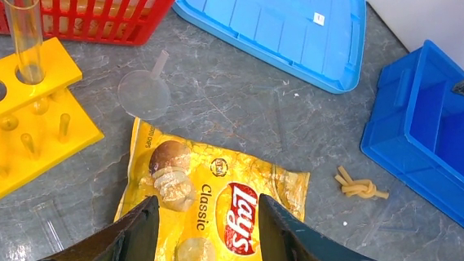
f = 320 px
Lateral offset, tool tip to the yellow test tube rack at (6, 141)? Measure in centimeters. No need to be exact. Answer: 20 cm left.
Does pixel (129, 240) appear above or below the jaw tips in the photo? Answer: Below.
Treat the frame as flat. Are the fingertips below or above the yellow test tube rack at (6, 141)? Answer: Below.
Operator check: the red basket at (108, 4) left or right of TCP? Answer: Left.
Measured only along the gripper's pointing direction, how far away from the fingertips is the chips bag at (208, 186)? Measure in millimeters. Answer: Roughly 140 mm.
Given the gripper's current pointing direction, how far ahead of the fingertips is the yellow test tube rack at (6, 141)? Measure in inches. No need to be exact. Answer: Roughly 5 in.
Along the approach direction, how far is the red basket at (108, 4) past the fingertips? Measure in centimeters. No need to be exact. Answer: Roughly 22 cm.
